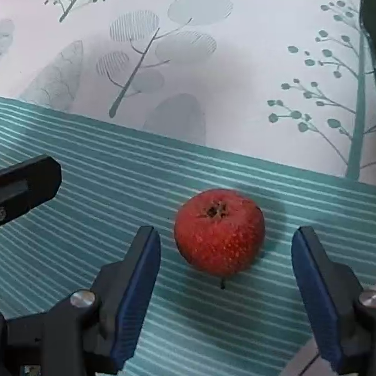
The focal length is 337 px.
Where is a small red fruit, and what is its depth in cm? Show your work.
Location: (219, 231)
Edge pixels: (178, 210), (260, 252)
Size in pixels = √((260 - 178)² + (252 - 210)²) = 92 px
True size ≈ 3.3 cm
Distance = focal length × true size / size in pixels = 337 × 3.3 / 92 = 12.1 cm
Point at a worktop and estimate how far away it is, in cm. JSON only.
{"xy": [136, 43], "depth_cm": 20.2}
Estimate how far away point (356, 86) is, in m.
0.159
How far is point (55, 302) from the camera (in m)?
0.138
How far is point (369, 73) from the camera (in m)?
0.161
